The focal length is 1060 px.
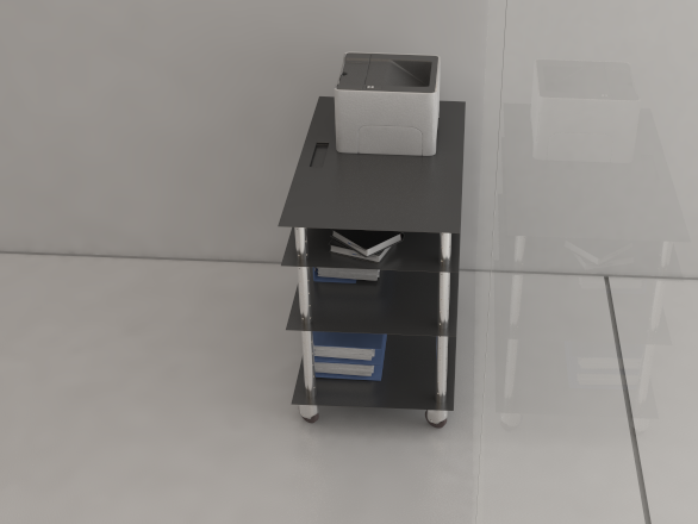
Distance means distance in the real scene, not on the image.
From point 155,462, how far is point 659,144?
136 inches

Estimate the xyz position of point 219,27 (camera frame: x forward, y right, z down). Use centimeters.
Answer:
(416, -49, -90)

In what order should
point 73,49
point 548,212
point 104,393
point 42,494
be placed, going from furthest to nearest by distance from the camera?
point 73,49
point 104,393
point 42,494
point 548,212

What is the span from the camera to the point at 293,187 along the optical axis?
3.52 metres

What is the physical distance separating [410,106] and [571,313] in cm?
299

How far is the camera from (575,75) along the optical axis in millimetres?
690

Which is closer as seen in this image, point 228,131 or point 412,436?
point 412,436

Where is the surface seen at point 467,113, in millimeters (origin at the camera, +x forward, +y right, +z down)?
(4233, 476, -595)

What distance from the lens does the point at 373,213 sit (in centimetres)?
336

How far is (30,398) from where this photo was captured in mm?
3988

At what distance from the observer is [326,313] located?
360cm

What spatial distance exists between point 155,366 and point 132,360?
0.10 meters

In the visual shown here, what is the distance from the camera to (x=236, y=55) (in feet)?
13.8

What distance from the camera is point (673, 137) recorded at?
356 millimetres

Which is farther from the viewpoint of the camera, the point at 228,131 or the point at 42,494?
the point at 228,131

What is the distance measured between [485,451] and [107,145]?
8.92 feet

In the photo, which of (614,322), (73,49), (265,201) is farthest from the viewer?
(265,201)

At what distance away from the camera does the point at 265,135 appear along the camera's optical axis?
4.39 metres

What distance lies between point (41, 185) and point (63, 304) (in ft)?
1.76

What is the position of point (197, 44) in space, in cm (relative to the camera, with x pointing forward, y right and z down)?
(421, -59, -84)

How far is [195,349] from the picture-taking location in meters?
4.21

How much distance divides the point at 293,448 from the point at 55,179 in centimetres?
171
